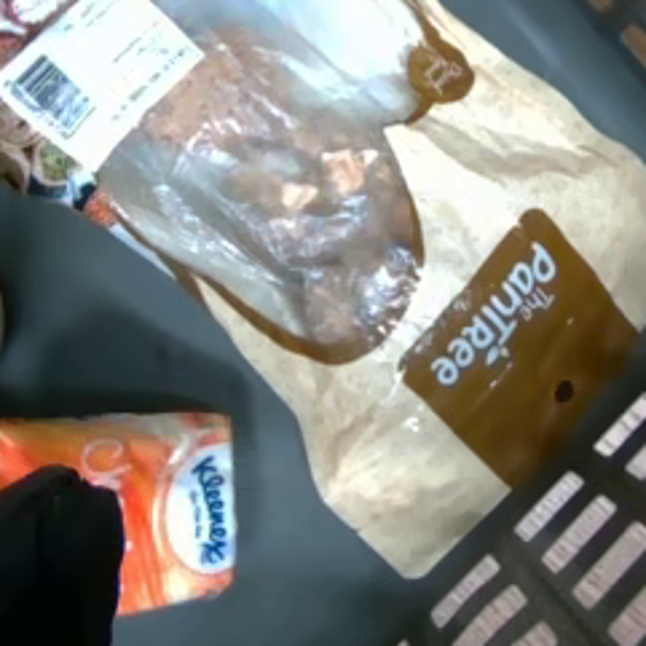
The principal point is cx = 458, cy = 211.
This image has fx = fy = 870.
### pos of the orange packet relative to cam, x right, y down, z forward, in mm
(-84, 70, 245)

### Tell me the x, y and z of the white barcode label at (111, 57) as seen from the camera, in mm, with x right, y down, z forward.
(-100, -45, 252)

